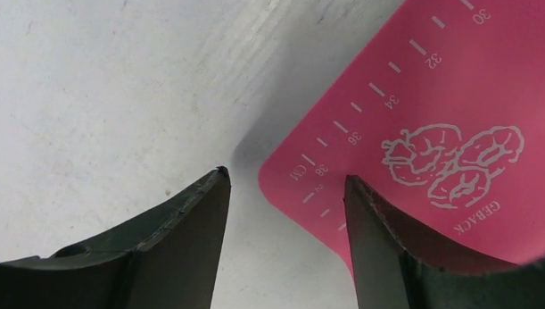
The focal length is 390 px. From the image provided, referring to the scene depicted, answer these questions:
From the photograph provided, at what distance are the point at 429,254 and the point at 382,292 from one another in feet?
0.05

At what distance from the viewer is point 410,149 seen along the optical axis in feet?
0.44

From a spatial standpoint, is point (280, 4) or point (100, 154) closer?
point (280, 4)

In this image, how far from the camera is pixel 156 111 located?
157 mm

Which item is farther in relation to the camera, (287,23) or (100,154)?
(100,154)

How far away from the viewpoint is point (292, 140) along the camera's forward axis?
146 mm

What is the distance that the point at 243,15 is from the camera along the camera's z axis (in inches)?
5.07

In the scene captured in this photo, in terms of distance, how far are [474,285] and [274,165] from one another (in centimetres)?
11.4

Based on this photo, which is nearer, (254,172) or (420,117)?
(420,117)

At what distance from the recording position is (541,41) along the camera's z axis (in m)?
0.10

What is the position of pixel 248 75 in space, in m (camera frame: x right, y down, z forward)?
(-0.008, -0.028, 0.139)

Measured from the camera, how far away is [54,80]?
0.537ft

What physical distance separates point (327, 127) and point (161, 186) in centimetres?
8.2

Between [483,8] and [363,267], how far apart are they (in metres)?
0.08

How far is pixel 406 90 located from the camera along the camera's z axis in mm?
125

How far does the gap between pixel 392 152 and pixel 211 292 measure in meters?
0.08

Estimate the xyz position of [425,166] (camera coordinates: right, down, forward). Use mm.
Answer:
(55, 4, 136)

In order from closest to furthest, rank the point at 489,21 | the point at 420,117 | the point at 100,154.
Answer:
the point at 489,21, the point at 420,117, the point at 100,154

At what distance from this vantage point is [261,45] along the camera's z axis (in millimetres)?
132

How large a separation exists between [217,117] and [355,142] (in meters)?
0.05

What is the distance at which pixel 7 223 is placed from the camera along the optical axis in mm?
219

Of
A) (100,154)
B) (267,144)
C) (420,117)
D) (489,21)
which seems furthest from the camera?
(100,154)

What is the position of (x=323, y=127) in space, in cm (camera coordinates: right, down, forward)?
(1.9, -1.0, 14.0)
